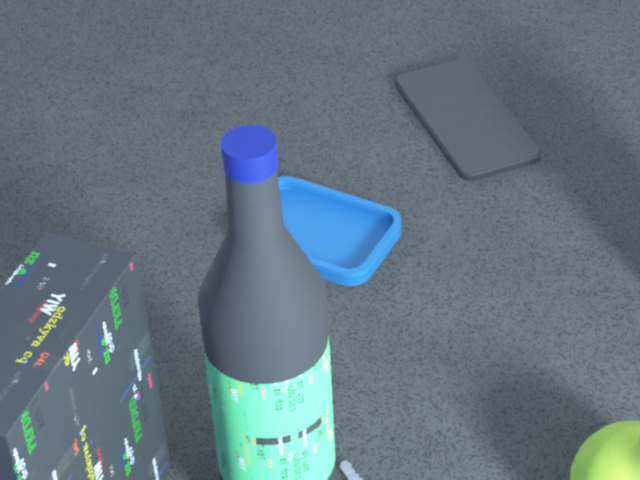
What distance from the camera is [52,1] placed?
1.509 metres

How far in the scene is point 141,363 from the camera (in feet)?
3.236

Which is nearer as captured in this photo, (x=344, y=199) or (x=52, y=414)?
(x=52, y=414)

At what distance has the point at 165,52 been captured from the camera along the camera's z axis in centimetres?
143.8

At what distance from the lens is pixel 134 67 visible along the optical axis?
1.422m

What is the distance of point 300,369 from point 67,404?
0.136 meters

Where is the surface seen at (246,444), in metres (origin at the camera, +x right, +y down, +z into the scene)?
(-0.045, 0.125, 0.959)

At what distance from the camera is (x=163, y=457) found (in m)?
1.057

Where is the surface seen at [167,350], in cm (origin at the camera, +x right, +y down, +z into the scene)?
(-11.2, 8.1, 115.3)

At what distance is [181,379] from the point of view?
113.1 centimetres

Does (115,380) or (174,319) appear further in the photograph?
(174,319)

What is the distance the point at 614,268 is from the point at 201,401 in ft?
1.097

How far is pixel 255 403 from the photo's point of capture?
0.931 metres

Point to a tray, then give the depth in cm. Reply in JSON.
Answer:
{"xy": [338, 229], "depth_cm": 124.1}

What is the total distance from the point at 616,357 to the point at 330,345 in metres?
0.207

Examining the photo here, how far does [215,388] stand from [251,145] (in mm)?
175

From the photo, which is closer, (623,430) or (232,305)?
(232,305)

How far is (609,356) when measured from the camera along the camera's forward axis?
1.131 meters
